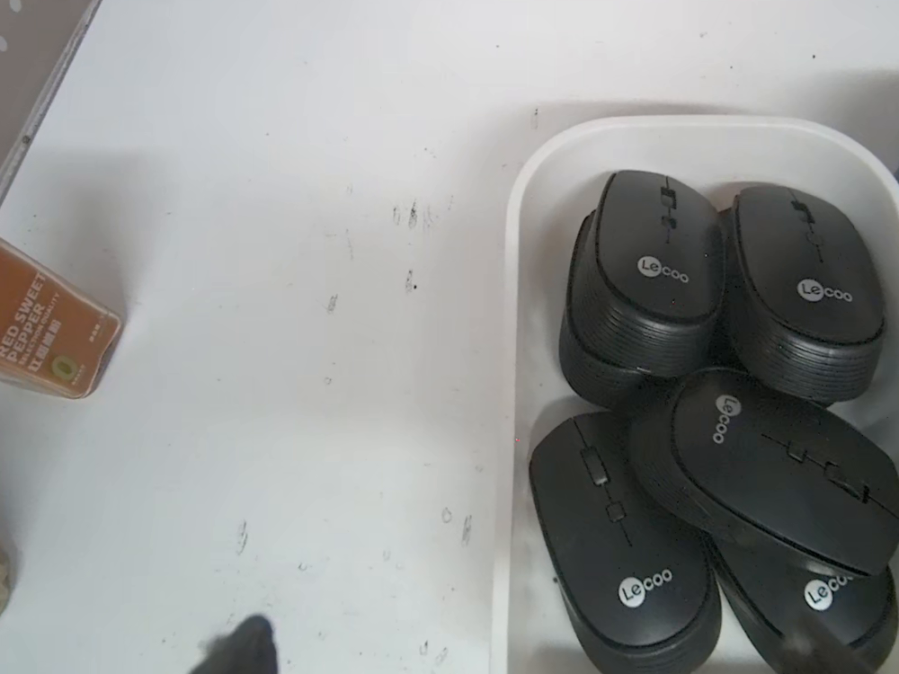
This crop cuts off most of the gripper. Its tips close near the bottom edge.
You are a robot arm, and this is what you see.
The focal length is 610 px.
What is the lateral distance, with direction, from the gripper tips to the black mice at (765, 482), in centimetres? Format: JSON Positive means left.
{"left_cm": -8.5}
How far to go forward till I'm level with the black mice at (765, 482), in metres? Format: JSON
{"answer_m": 0.100}
